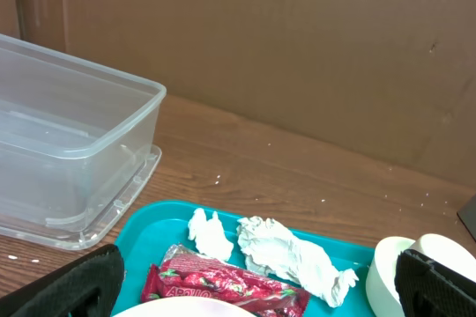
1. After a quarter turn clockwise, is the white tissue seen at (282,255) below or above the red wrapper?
below
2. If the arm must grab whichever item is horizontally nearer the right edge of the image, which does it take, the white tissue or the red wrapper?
the white tissue
